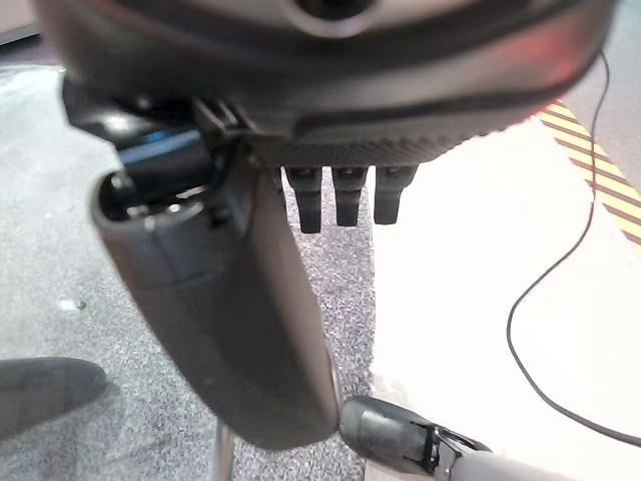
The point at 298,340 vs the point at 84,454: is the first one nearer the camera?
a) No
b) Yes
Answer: b) Yes
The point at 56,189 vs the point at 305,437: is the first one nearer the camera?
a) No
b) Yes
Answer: a) No
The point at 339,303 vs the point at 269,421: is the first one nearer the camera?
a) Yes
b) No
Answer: b) No
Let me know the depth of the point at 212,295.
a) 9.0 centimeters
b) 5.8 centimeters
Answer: b) 5.8 centimeters
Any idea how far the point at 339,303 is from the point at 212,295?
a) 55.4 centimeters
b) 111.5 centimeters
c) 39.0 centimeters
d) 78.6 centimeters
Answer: c) 39.0 centimeters
